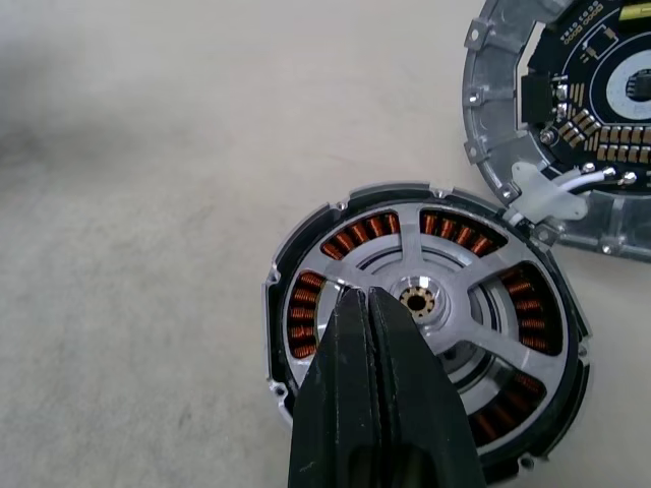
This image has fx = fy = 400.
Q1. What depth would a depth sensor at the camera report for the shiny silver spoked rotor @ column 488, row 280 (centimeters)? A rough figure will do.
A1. 11 cm.

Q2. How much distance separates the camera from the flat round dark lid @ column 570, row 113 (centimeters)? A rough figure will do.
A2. 10 cm.

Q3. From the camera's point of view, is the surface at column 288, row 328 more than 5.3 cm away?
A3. Yep.

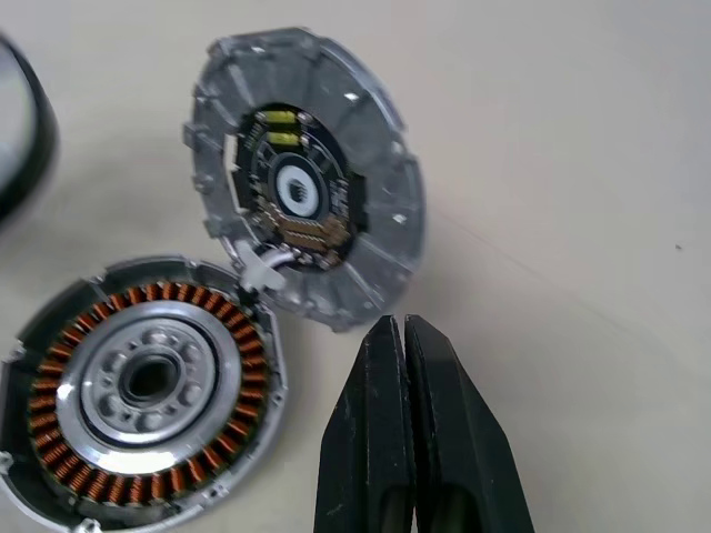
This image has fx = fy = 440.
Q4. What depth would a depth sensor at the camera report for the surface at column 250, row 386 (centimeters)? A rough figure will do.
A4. 14 cm.

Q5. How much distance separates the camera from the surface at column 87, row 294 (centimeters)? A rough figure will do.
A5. 15 cm.

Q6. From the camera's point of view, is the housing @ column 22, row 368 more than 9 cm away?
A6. Yep.

